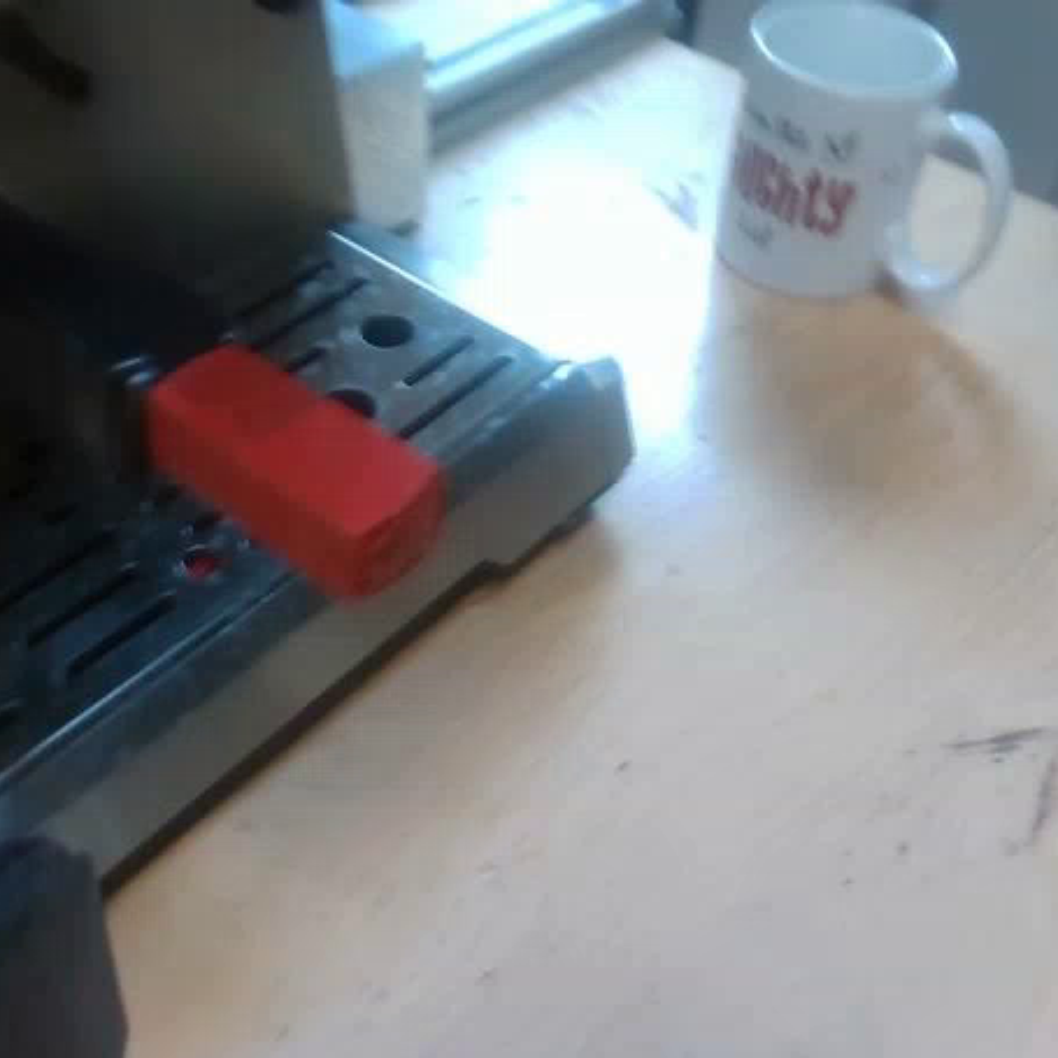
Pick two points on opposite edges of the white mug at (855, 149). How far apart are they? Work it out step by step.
Physical size ≈ 10.6 cm
Opposite edges: (734, 138), (1007, 165)
Size in pixels = √((1007 - 734)² + (165 - 138)²) = 274 px
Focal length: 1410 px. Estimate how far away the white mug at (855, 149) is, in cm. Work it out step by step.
Depth = focal length · physical size / size in pixels = 1410 · 10.6 / 274 = 54.5 cm
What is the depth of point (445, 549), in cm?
40.8
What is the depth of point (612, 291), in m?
0.570
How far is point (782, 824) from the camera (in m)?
0.401
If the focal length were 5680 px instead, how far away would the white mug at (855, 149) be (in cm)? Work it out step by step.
Depth = focal length · physical size / size in pixels = 5680 · 10.6 / 274 = 219.7 cm
